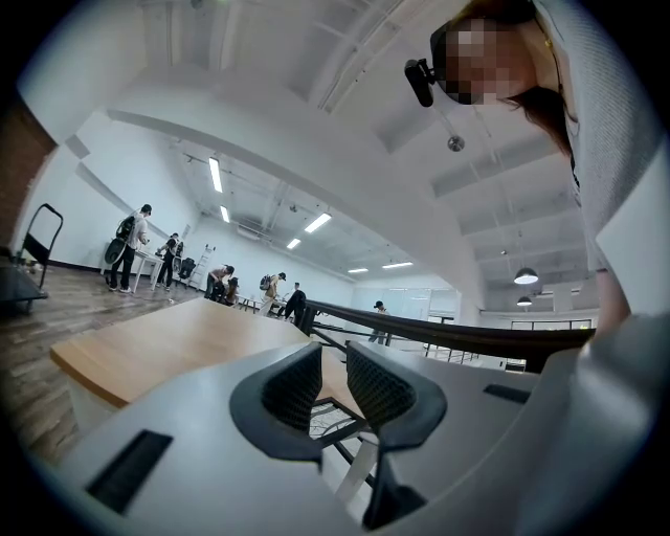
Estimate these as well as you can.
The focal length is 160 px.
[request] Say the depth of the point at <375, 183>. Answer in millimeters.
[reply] Approximately 2103 mm.
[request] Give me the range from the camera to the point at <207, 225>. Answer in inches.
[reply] Approximately 205.2 in.
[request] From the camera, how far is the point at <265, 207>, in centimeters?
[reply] Approximately 489.3 cm.
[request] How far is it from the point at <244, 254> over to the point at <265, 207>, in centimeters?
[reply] Approximately 213.8 cm.
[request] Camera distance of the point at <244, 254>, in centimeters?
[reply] Approximately 575.1 cm.
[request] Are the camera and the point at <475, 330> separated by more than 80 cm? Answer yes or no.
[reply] No.
